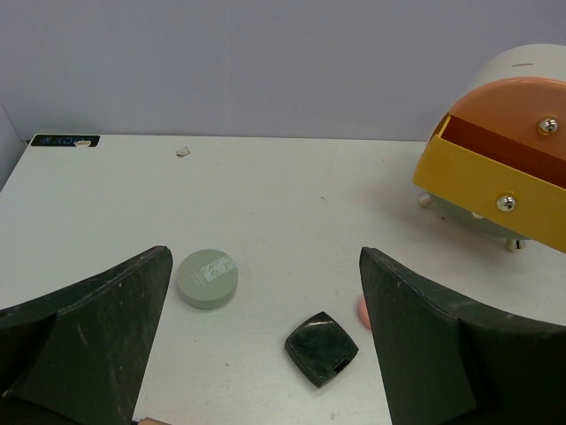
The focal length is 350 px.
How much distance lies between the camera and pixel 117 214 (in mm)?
521

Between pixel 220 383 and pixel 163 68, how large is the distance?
0.481 meters

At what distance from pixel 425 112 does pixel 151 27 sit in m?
0.516

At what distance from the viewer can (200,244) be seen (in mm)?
499

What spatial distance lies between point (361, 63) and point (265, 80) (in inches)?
6.55

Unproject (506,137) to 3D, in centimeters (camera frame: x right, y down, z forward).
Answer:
(30.0, -10.2, 44.9)

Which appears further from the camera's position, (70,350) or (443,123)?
(443,123)

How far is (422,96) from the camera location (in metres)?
0.654

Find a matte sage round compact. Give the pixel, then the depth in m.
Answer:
(208, 277), 0.433 m

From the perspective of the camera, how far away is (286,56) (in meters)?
0.570

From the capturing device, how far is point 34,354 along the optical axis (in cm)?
6.8

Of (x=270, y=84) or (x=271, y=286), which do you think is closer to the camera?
(x=271, y=286)

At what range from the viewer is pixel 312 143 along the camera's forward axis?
2.257ft

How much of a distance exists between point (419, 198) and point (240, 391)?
43.2 cm

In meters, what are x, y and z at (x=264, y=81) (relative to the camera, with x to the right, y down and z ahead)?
(-0.020, -0.233, 0.599)

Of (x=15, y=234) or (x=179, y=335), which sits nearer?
(x=179, y=335)

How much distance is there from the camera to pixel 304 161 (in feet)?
2.128

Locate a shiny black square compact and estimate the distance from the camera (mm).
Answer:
[322,348], 396 mm

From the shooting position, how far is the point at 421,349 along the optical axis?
0.087 meters
